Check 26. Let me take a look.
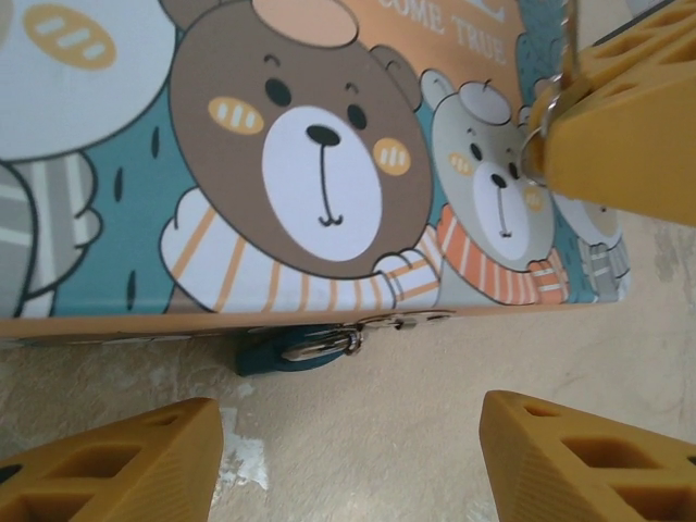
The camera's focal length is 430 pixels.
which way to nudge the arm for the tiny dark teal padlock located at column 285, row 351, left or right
left
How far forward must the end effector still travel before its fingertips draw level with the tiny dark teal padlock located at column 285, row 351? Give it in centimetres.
roughly 2.0 cm
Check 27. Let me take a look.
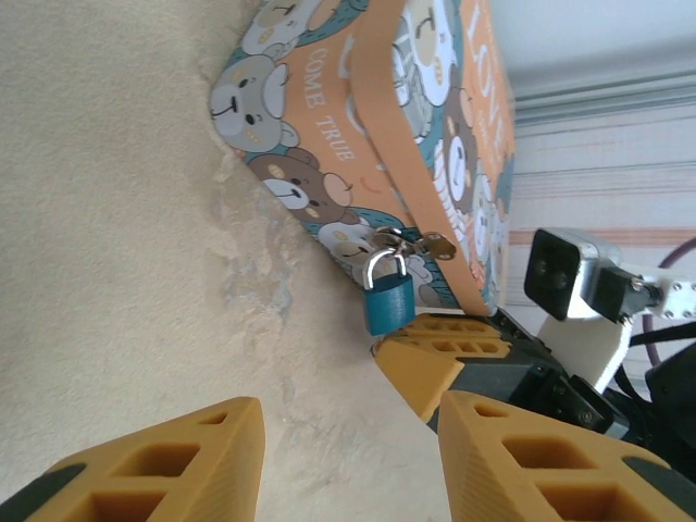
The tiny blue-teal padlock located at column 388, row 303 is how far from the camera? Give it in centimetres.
roughly 19.6 cm
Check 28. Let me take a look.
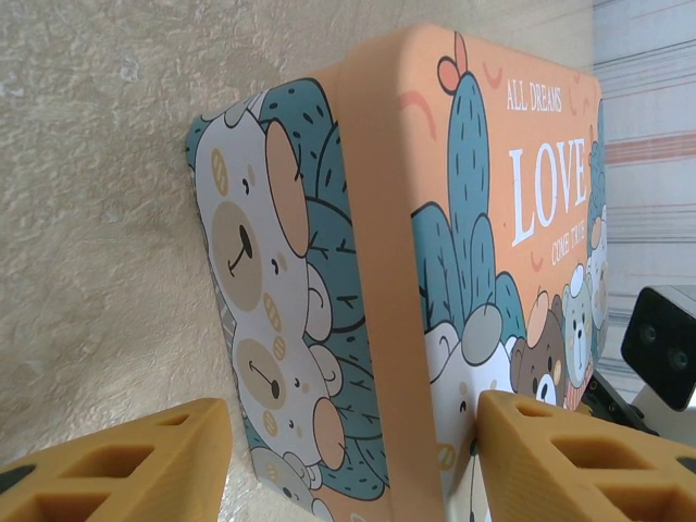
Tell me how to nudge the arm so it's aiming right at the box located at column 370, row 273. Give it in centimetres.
0.3 cm to the right and 3.2 cm up
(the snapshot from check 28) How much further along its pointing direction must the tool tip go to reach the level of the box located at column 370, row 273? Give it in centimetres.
roughly 0.8 cm
